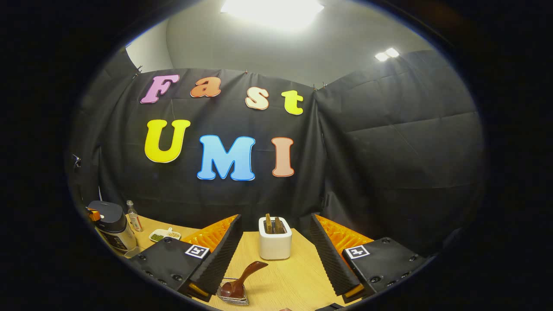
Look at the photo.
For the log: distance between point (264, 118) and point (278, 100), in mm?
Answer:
255 mm
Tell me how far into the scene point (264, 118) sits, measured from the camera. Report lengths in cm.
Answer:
100.1 cm
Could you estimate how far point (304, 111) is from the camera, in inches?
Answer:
46.0 in
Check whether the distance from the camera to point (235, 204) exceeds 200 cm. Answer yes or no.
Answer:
no
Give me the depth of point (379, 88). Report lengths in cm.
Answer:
61.5 cm
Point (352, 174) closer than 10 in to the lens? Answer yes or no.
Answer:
no
